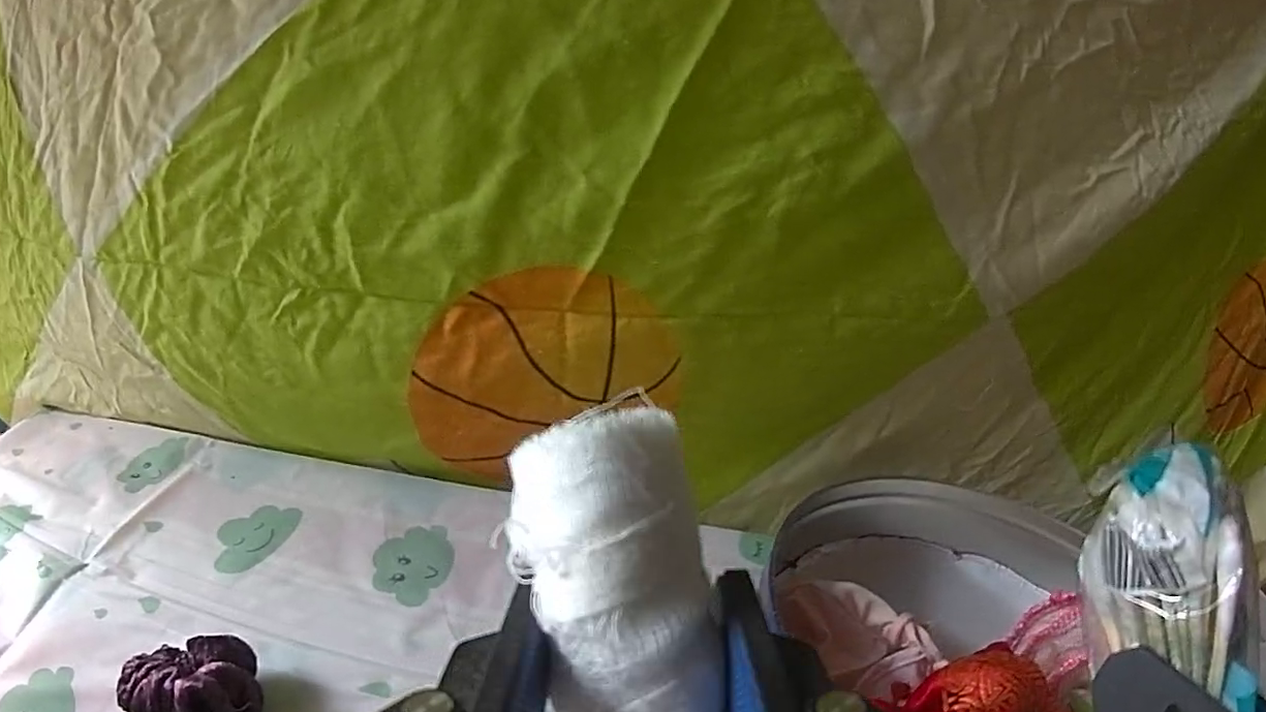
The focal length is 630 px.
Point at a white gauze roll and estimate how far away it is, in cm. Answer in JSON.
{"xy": [622, 622], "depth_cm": 9.7}
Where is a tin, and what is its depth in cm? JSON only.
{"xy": [922, 508], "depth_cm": 37.0}
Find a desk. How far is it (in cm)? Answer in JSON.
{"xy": [136, 550], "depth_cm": 26.7}
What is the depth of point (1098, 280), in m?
0.313
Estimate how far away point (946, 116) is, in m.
0.262
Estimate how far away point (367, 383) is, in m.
0.331
